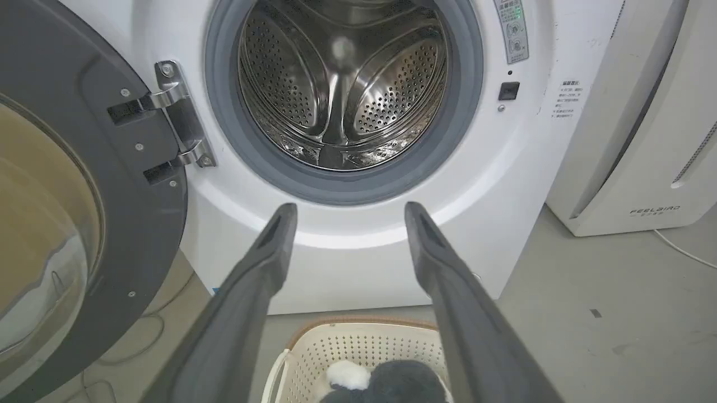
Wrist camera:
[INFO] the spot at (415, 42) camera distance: 25.3 inches.
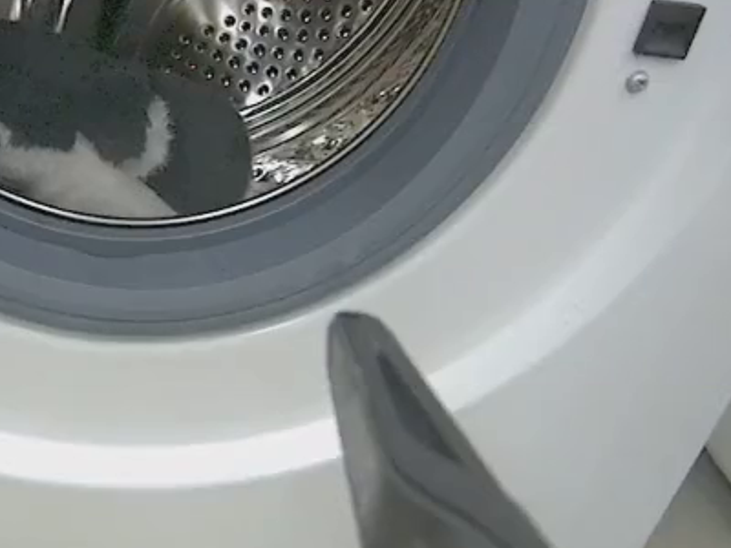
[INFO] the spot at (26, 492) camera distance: 16.8 inches.
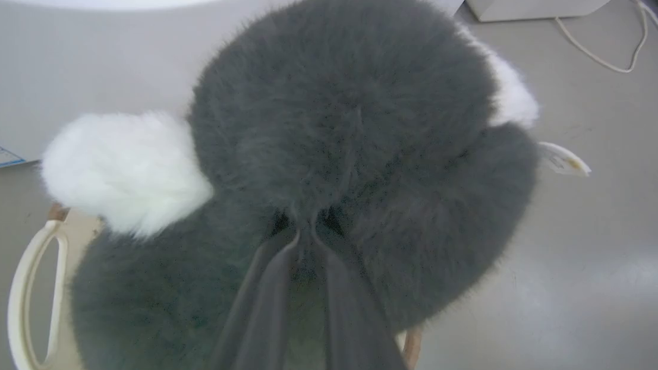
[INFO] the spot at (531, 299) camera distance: 17.8 inches.
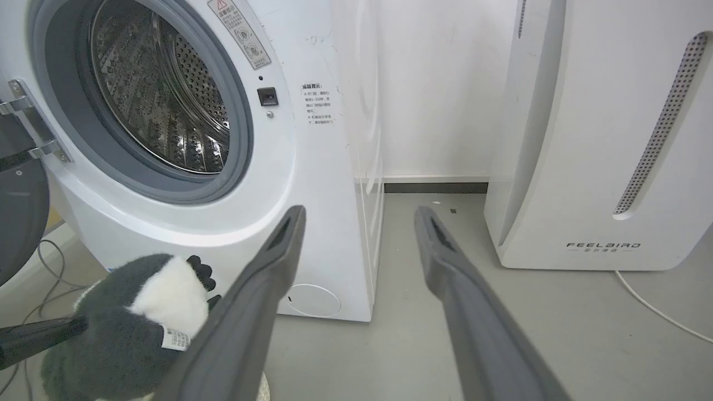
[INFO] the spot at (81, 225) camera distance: 20.9 inches.
